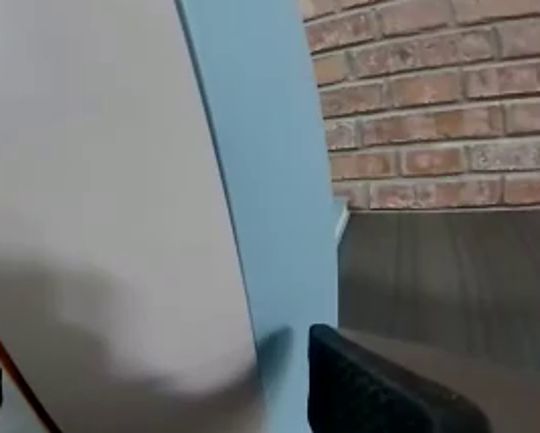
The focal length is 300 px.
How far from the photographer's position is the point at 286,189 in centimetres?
10.0

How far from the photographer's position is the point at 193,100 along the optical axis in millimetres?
62

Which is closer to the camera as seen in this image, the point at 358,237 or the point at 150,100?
the point at 150,100

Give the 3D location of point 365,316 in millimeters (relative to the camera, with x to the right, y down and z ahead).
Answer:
(114, 115, 373)

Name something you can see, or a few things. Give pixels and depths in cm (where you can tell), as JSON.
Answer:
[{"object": "white box", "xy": [67, 243]}, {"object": "blue box", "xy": [259, 201], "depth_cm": 8.5}]

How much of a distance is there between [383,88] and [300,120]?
19.18 inches

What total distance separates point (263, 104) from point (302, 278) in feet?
0.206

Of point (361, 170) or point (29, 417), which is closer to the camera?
point (29, 417)

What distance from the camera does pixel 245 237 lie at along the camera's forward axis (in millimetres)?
80

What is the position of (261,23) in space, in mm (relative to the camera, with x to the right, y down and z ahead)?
(1, -57, 83)

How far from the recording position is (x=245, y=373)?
0.294ft

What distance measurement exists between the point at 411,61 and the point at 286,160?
0.504 m

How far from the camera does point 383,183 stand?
586 millimetres

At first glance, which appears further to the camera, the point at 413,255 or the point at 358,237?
the point at 358,237

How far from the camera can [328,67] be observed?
0.526 meters

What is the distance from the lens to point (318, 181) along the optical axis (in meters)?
0.116

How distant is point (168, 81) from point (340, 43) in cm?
53.8

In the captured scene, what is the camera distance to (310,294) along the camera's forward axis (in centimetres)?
12.3
